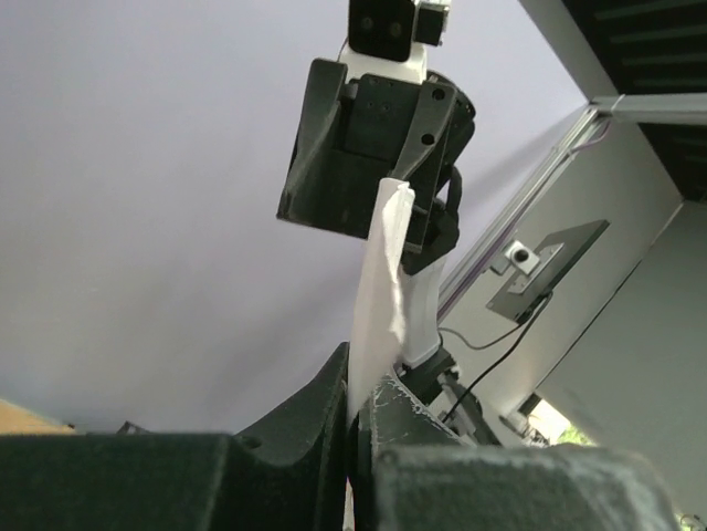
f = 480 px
> How much more remote from the camera is pixel (465,231) than pixel (361,160)? Give it in inches.
about 21.6 inches
> How much more remote from the camera is pixel (641,209) than pixel (256,83)? Give it in inches.
about 94.8 inches
> How much more remote from the camera is pixel (331,284) than pixel (125,174)? Give it in inches.
about 5.2 inches
> Not the pixel distance, the real one: how far is pixel (125,174) from pixel (331,284)? Give it in inches.
about 13.4 inches
> What depth would a depth sensor at the camera report for pixel (108,66)? Give it in inches.
about 24.3 inches
